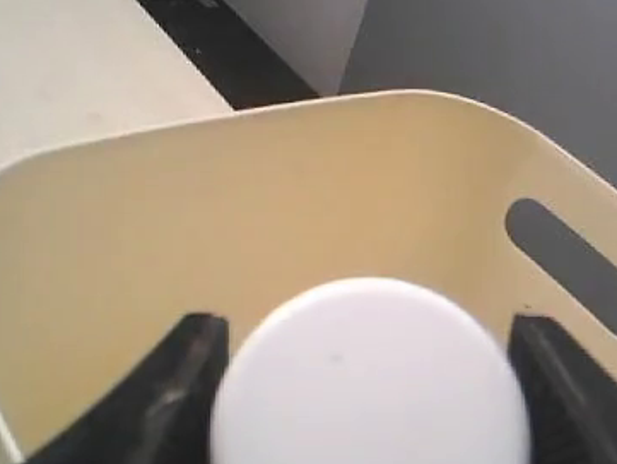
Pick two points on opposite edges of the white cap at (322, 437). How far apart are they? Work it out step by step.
True size: about 3.2 cm
Edges: (211, 437), (528, 437)
Size in the image = 528 - 211 = 317 px
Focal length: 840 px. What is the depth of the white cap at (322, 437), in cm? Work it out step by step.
Depth = focal length * true size / size in the image = 840 * 3.2 / 317 = 8.5 cm
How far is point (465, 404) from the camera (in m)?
0.090
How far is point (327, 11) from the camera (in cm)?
111.6
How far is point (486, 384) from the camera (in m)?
0.092
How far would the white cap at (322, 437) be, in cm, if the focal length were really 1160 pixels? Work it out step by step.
Depth = focal length * true size / size in the image = 1160 * 3.2 / 317 = 11.7 cm
